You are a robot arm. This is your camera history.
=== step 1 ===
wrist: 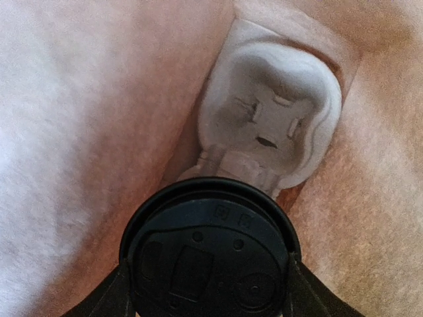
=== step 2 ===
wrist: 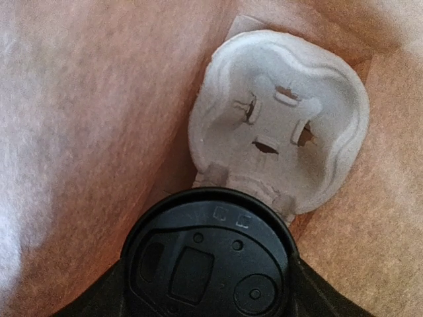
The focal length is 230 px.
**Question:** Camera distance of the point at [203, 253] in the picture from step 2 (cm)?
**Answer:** Estimated at 8.3 centimeters.

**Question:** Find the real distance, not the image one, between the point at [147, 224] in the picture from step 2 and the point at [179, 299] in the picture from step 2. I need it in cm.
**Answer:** approx 3.3 centimeters

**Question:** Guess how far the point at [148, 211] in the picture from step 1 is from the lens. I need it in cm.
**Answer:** Around 9.3 centimeters.

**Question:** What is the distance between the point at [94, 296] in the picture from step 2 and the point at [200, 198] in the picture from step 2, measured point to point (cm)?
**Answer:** The distance is about 5.6 centimeters.

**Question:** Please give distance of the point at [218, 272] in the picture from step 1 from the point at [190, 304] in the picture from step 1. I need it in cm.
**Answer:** Estimated: 1.7 centimeters.

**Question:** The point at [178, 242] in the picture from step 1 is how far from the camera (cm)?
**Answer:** Close to 8.4 centimeters.

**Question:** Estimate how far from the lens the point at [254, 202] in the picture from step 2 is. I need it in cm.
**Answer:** It's about 8.8 centimeters away.

